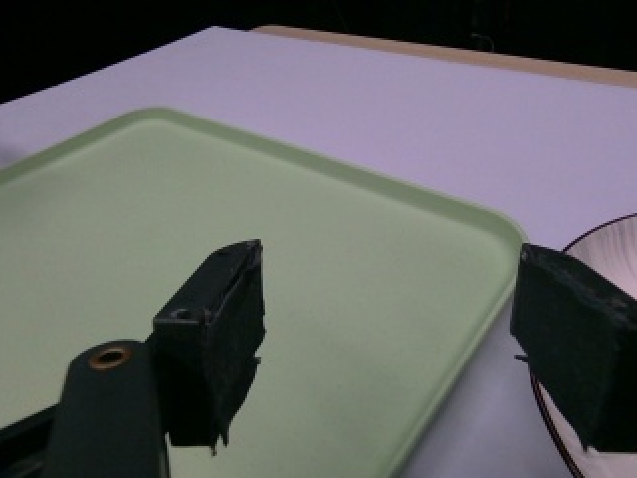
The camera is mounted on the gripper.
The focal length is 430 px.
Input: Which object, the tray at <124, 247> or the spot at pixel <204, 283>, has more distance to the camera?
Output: tray at <124, 247>
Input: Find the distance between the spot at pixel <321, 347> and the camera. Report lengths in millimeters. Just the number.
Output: 195
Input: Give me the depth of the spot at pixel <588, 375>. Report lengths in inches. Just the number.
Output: 2.8
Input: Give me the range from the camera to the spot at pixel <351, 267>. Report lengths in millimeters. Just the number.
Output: 228
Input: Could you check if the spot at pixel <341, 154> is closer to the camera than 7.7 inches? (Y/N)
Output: N
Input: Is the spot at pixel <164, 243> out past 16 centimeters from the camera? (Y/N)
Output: Y
